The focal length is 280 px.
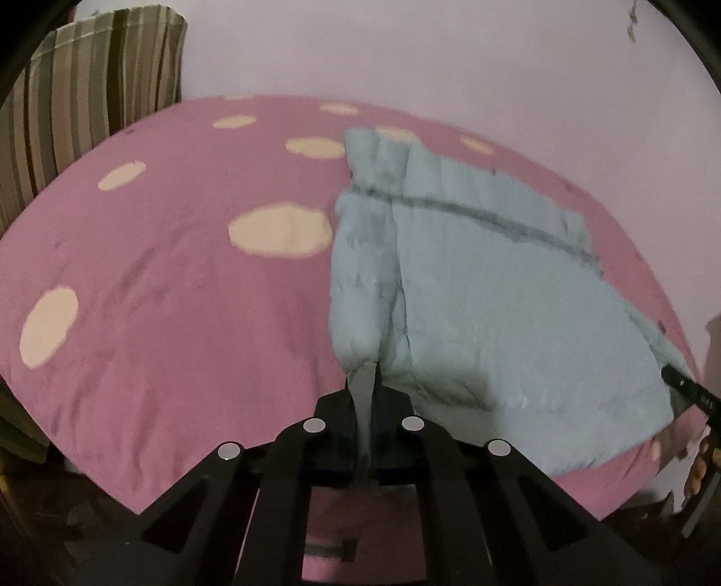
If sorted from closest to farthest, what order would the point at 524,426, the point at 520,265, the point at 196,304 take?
the point at 524,426 → the point at 196,304 → the point at 520,265

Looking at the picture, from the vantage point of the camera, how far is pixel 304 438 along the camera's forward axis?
0.069 meters

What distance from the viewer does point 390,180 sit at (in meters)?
0.317

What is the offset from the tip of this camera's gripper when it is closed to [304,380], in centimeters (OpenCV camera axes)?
(-3.7, 1.5, 3.5)

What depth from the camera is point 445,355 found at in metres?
0.169

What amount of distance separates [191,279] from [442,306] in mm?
201

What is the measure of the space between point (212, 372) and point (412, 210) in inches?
9.42

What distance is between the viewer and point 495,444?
6.4 centimetres

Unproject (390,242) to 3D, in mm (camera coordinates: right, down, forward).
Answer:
(22, -51, 232)

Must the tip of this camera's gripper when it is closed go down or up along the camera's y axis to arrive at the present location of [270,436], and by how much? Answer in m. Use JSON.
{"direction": "down", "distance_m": 0.042}

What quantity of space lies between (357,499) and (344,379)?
7.7 cm

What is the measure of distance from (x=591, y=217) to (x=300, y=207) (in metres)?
0.792

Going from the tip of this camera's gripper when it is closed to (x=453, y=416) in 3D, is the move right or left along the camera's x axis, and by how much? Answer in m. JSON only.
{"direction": "right", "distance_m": 0.053}

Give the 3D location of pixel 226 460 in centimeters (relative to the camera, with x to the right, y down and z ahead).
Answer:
(-3.7, 4.3, 5.9)

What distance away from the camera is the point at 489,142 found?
701 mm

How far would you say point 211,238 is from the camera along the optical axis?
0.752 feet

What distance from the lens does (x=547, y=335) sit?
0.200m

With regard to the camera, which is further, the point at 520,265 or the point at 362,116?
the point at 362,116

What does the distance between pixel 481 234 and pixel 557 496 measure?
0.277 metres

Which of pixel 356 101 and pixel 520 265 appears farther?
pixel 356 101

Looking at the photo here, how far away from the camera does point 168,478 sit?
0.104 meters

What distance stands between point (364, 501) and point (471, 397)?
0.289 feet

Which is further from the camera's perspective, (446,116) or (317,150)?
(446,116)

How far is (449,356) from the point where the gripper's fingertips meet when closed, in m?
0.068

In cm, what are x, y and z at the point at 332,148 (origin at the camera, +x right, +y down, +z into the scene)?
(-5.2, -25.8, 41.4)

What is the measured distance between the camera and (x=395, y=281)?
8.06 inches

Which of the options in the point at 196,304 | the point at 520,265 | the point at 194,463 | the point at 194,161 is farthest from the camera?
the point at 194,161
